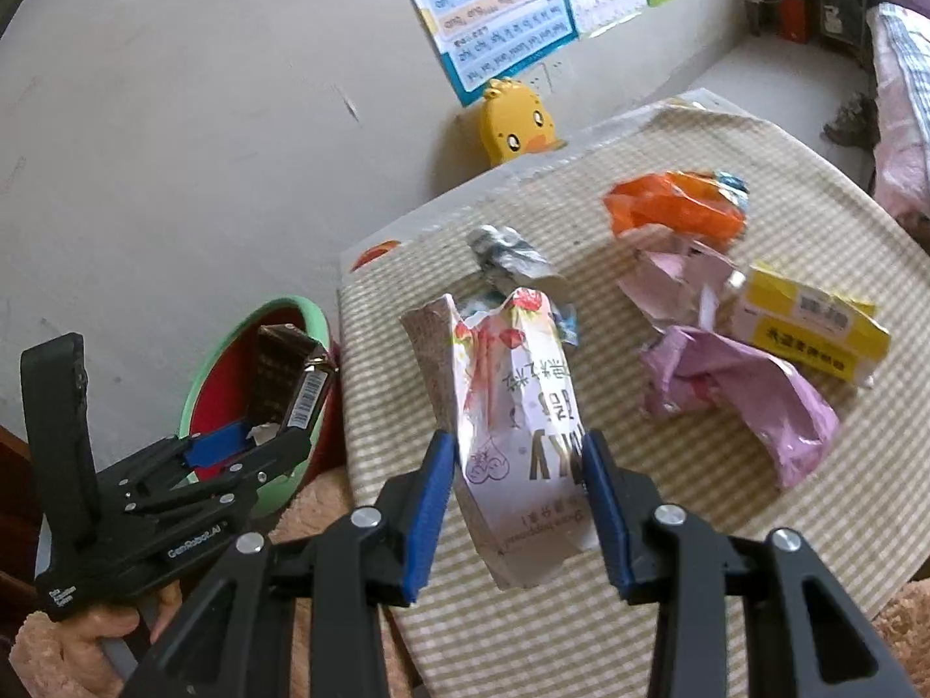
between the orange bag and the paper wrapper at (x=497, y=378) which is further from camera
The orange bag is deeper.
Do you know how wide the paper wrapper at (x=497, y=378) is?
I'd say 3.8 centimetres.
